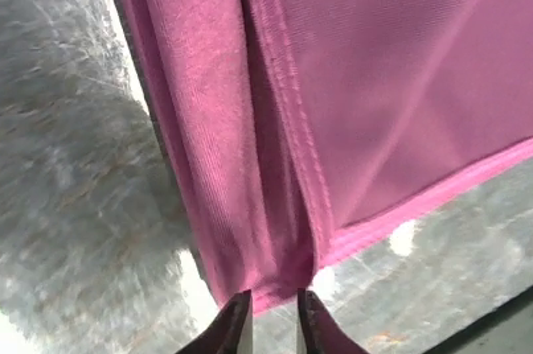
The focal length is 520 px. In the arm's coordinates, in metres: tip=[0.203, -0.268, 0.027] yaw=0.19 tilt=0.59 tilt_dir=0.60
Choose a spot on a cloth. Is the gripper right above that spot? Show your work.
Cloth: at (345, 71)
Spot straight below the gripper: (247, 275)
Gap right in the image ≈ 0.033 m
Gap up in the image ≈ 0.057 m
Image right, in the arm's axes = (cos(yaw), sin(yaw)) = (cos(0.19), sin(0.19)) = (0.982, 0.189)
Image up, in the arm's axes = (-sin(yaw), cos(yaw)) = (-0.189, 0.982)
Move = gap right × image right + gap up × image up = 0.033 × (0.982, 0.189) + 0.057 × (-0.189, 0.982) = (0.022, 0.062) m
Goal = tip + move = (0.203, -0.268) + (0.022, 0.062) = (0.225, -0.206) m
Distance to move = √(0.022² + 0.062²) = 0.066 m
Lined up (within 0.02 m)? 0.066 ≥ 0.02, so no
